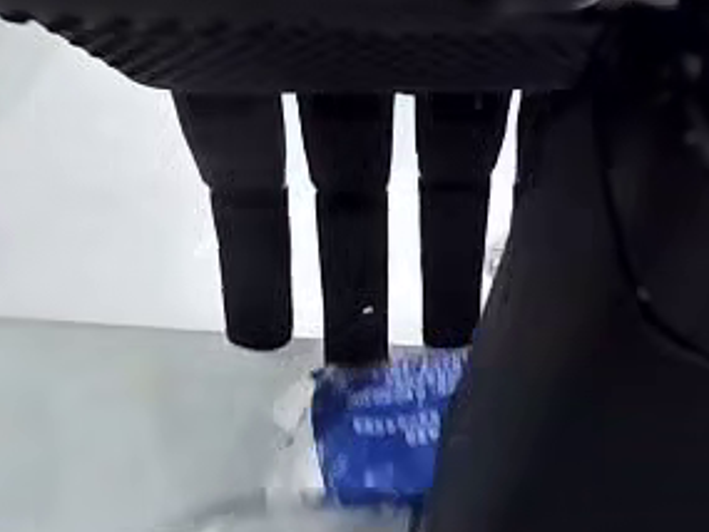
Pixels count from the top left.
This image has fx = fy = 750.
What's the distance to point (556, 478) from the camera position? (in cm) Somewhere near 5.7 cm.
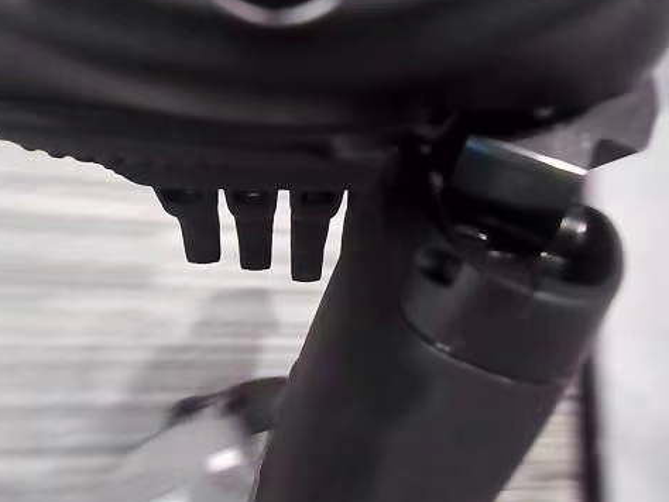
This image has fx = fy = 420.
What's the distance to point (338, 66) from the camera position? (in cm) Somewhere near 4.8 cm.
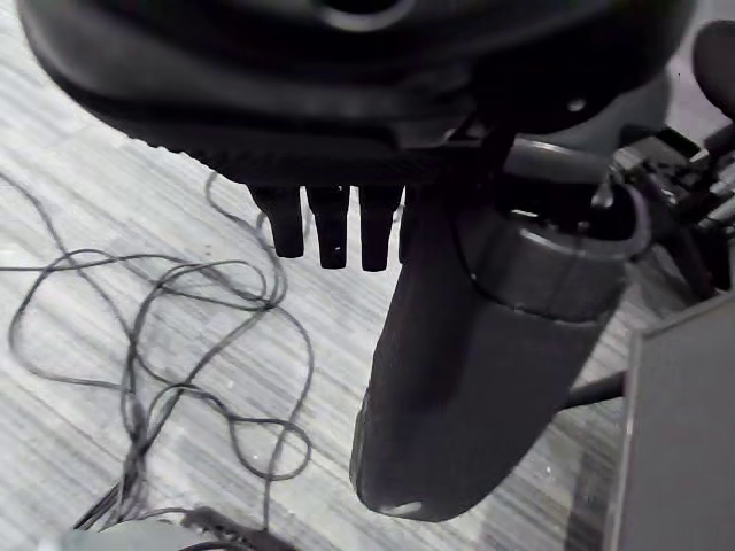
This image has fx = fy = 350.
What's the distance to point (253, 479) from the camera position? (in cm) Somewhere near 55.0 cm.
